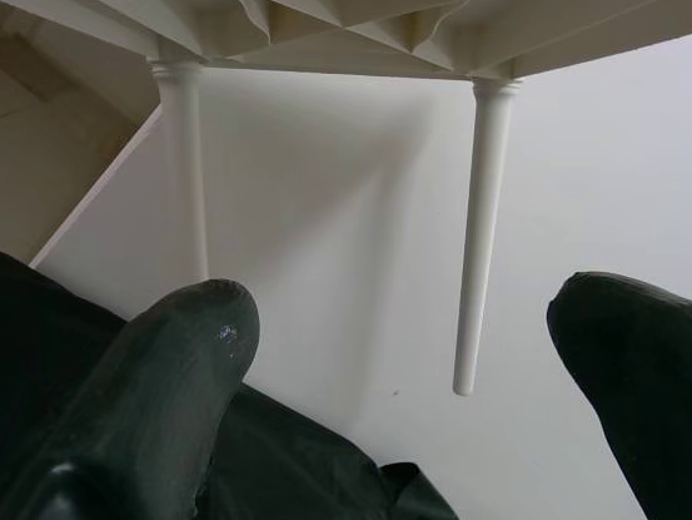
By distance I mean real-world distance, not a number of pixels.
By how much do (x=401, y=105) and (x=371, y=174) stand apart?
0.194ft

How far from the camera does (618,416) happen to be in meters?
0.079

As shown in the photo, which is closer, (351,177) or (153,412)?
(153,412)

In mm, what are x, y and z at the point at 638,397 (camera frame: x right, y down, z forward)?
(43, 20, 73)

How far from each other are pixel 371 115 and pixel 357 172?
0.046 metres

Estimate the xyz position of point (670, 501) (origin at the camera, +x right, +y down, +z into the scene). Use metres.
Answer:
(0.044, 0.033, 0.066)

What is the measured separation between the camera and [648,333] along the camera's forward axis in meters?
0.071

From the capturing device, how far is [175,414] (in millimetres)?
65

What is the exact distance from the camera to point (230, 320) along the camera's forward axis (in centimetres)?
8.4

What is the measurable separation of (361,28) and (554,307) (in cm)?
9.5

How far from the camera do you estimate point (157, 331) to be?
0.069m

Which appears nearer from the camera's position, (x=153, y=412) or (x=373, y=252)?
(x=153, y=412)

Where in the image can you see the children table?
[372, 23]

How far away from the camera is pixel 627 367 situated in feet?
0.248

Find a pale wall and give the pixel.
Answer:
(635, 162)

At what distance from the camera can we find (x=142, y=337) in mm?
68

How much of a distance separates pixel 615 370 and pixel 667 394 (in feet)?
0.043

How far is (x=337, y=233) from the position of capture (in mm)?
439
